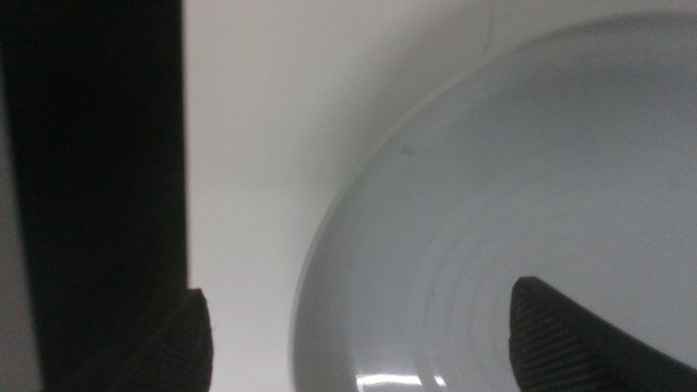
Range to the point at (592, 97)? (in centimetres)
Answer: ~13.6 cm.
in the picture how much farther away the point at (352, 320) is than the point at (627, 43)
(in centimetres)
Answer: ~2.2 cm.
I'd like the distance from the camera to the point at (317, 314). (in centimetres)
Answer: ~15.3 cm.
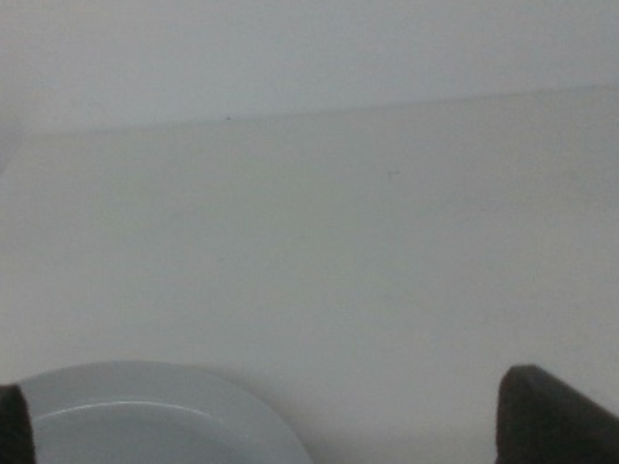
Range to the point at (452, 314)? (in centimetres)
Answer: ~38.8 cm.
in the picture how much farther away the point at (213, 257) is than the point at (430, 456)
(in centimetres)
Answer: ~14.4 cm.
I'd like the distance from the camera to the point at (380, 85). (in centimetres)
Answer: ~61.3 cm.
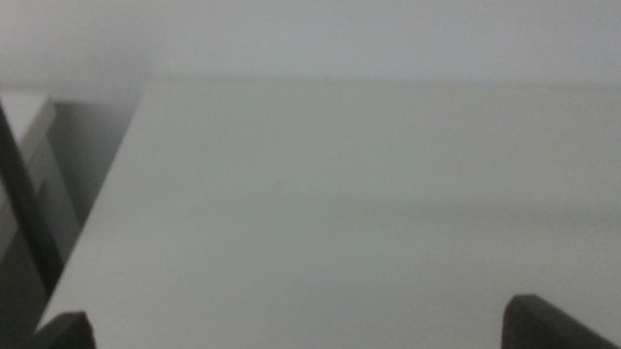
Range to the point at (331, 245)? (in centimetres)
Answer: ~46.8 cm.
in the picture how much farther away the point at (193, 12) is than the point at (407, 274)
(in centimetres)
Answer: ~14.6 cm.
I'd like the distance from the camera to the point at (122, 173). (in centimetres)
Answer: ~53.4 cm.
